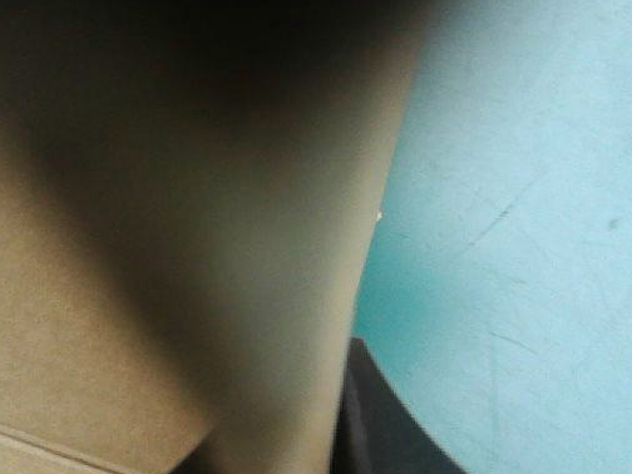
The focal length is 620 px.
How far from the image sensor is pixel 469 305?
22.6 centimetres

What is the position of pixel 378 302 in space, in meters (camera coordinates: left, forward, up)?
(-0.023, 0.229, -0.024)

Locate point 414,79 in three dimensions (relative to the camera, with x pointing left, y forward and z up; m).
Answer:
(-0.034, 0.210, 0.054)

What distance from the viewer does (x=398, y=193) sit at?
0.23 metres

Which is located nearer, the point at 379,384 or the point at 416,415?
the point at 379,384

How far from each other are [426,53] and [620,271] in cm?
10.2

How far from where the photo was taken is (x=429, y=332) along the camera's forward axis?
0.23 m

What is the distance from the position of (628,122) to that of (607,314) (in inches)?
2.65

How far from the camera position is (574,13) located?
0.705 feet

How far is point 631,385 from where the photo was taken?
223mm

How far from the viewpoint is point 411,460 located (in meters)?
0.08

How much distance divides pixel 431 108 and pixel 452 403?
0.352 feet

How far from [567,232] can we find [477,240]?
3.1 cm

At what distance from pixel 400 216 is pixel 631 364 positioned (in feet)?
0.31

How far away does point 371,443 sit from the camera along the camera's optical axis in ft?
0.27

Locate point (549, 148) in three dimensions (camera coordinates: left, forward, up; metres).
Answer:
(-0.082, 0.219, 0.031)

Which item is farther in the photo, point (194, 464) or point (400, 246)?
point (400, 246)

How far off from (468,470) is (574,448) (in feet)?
0.13

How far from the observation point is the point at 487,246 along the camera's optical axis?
22.4 centimetres

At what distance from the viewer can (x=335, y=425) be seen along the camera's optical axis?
0.324 ft

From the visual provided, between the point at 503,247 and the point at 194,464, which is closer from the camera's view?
the point at 194,464
